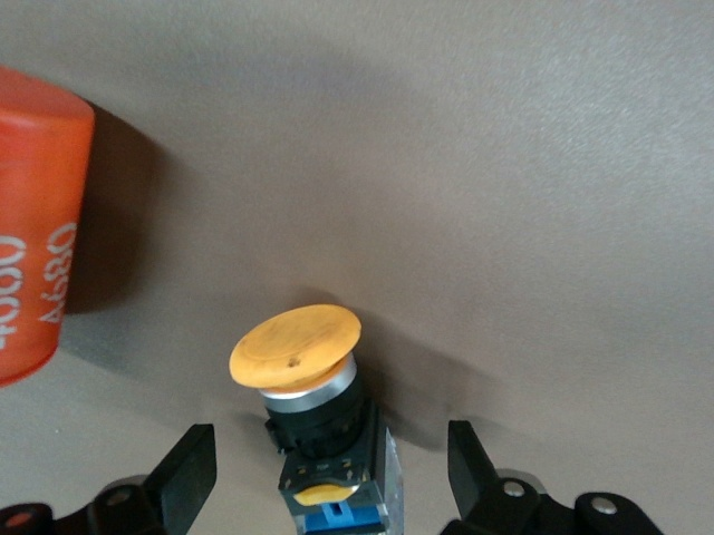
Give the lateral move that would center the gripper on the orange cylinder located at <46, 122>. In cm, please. Left: 6.1 cm.
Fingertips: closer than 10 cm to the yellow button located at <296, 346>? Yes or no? Yes.
